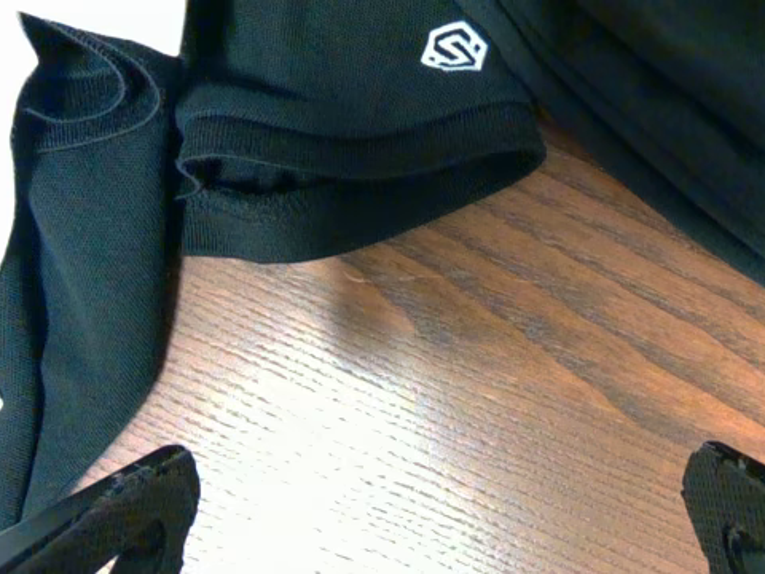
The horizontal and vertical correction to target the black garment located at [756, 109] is 9.5 cm right and 5.2 cm up.
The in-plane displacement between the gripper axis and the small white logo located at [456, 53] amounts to 0.4 cm right and 6.7 cm up.
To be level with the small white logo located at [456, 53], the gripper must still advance 9.1 cm.
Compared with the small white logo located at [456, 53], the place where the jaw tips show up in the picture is lower.
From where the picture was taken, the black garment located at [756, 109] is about 15.6 cm away.
